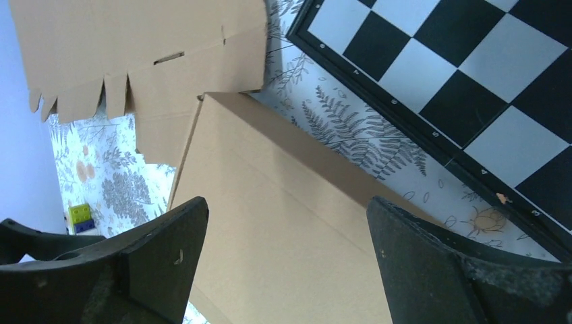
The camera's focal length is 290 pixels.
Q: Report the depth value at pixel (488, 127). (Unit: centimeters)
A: 17.7
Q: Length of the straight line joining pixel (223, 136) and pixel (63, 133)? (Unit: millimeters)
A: 526
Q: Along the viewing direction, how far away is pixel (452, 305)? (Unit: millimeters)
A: 71
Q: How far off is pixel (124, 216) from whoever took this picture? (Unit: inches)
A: 19.5
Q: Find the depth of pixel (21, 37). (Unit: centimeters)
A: 54.8
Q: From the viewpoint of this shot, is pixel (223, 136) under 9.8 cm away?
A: no
